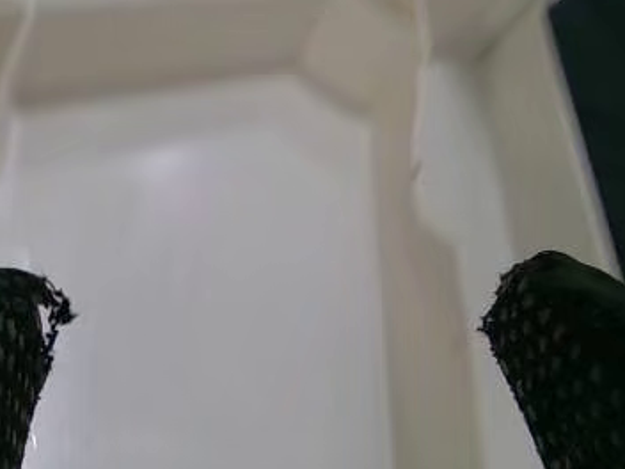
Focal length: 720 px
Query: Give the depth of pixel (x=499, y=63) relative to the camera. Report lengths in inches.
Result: 9.5 in
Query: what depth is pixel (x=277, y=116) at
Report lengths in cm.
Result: 20.5 cm
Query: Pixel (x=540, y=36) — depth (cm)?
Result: 23.1 cm
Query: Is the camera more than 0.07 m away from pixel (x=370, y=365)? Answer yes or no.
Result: Yes
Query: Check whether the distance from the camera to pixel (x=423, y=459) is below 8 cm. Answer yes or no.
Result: No
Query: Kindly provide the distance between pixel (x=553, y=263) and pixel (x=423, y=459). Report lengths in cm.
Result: 7.7 cm
